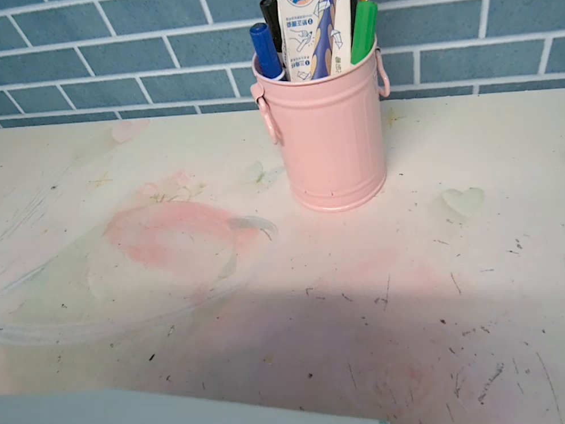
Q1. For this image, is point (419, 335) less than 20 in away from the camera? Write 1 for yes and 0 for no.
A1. 1

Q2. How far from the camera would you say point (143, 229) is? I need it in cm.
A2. The distance between the lens and point (143, 229) is 40.5 cm.

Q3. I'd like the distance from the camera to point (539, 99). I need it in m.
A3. Relative to the camera, point (539, 99) sits at a depth of 0.379 m.

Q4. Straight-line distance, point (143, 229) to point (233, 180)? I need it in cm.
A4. A straight line from point (143, 229) to point (233, 180) would be 10.0 cm long.

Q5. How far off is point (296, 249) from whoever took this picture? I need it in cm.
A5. Looking through the camera, point (296, 249) is about 33.3 cm away.

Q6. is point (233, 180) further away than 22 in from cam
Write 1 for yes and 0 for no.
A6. 0

